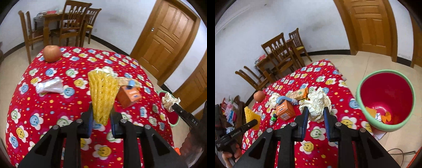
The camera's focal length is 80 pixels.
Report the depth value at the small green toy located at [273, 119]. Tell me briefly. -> 238 mm from the camera.
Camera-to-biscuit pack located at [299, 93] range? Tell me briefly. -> Around 265 mm.
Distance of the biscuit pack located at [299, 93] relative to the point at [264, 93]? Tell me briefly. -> 359 mm
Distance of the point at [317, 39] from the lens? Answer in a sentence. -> It's 1701 mm away.
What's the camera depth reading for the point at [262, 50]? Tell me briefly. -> Roughly 1595 mm.
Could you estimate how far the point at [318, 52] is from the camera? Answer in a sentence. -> The camera is 1999 mm from the point at [318, 52].
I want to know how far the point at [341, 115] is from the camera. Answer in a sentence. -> The point at [341, 115] sits about 179 mm away.
